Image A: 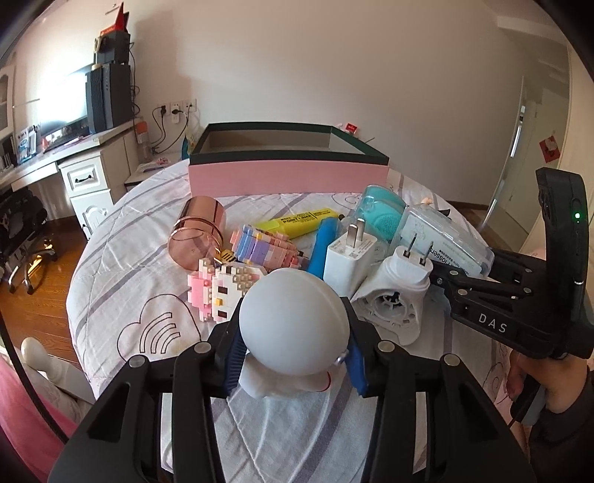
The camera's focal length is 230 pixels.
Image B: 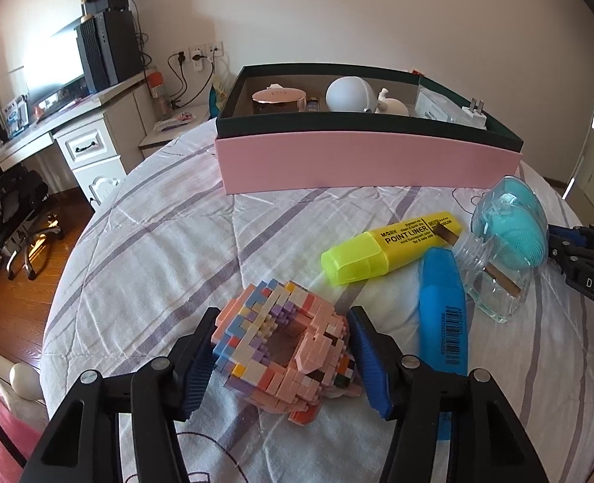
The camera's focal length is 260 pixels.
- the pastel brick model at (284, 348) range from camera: 96 millimetres
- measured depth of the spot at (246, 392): 75 millimetres
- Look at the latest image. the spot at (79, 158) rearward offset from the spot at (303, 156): 562 millimetres
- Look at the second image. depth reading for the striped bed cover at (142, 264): 135 millimetres
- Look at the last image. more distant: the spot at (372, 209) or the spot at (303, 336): the spot at (372, 209)
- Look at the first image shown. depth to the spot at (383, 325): 147 millimetres
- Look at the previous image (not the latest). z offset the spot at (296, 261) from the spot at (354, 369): 86 millimetres
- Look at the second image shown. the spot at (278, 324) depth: 95 millimetres
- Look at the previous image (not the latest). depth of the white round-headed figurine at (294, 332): 78 millimetres
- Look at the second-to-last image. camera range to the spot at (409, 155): 1648 millimetres
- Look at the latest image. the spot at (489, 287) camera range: 124 millimetres
